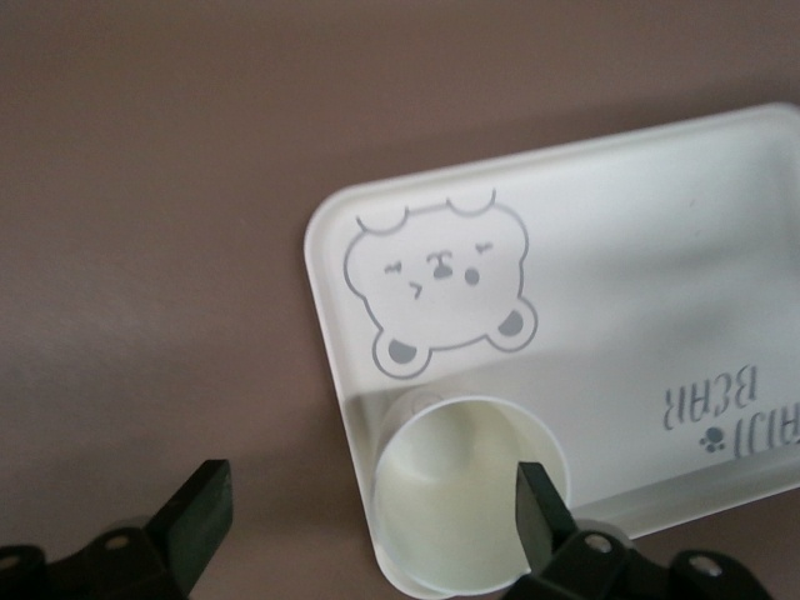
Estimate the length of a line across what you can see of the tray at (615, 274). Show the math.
Real size ≈ 21.6 cm
Edge pixels: (545, 150), (619, 525)
Size in pixels = √((619 - 545)² + (525 - 150)²) = 382 px
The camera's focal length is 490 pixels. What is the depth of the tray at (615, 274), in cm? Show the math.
Depth = focal length × real size / size in pixels = 490 × 21.6 / 382 = 27.7 cm
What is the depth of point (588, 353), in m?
0.274
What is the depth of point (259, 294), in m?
0.254
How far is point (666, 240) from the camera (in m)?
0.280
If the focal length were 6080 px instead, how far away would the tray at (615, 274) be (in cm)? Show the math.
Depth = focal length × real size / size in pixels = 6080 × 21.6 / 382 = 343.8 cm
